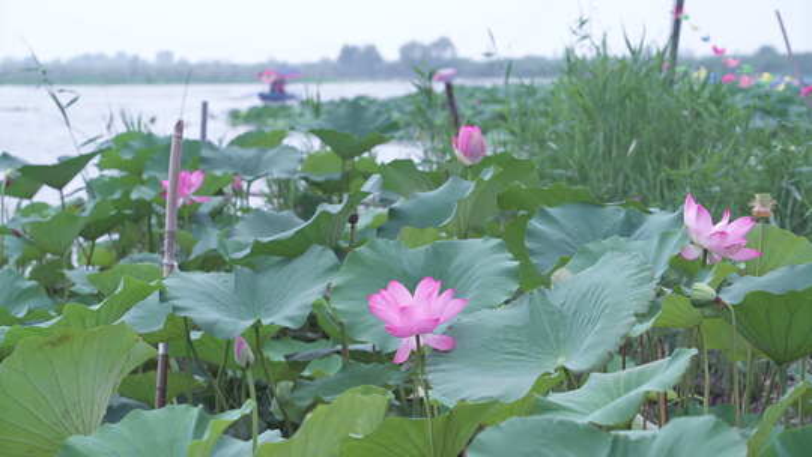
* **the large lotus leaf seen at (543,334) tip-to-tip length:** 0.49 m
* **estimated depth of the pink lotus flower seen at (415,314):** 2.58 m
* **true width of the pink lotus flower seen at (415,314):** 0.17 m
